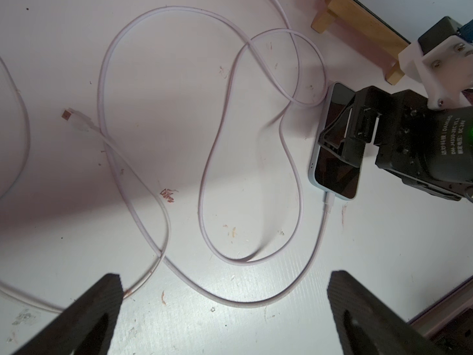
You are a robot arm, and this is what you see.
TCP to the wooden stand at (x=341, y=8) along tool axis:
27.6 centimetres.
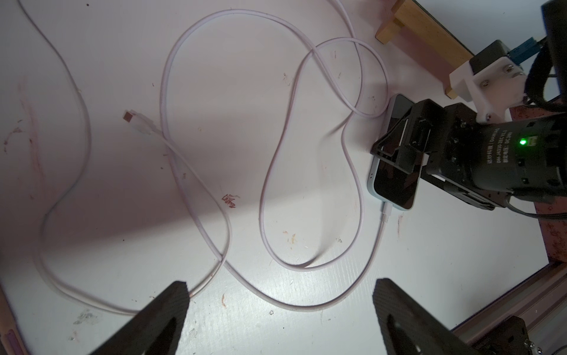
TCP to the phone along tool axis:
17.2 centimetres.
